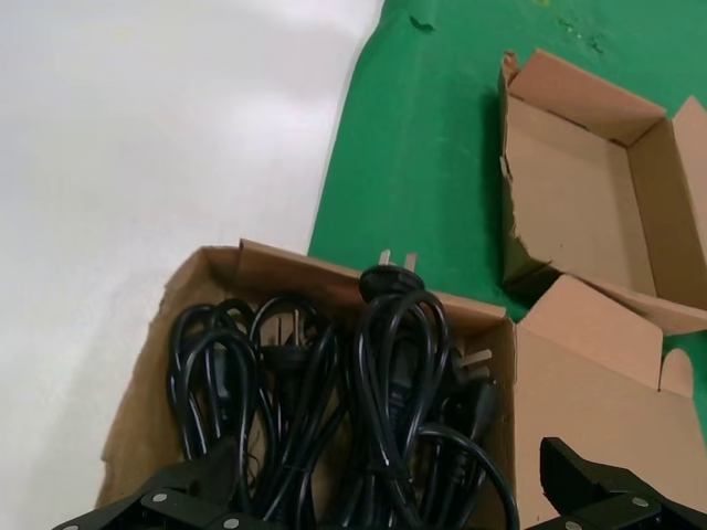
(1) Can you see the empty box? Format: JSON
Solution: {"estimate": true}
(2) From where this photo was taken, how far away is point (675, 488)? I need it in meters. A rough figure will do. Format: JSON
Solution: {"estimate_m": 0.32}
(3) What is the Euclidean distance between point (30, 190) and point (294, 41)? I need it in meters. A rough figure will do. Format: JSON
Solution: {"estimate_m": 0.26}
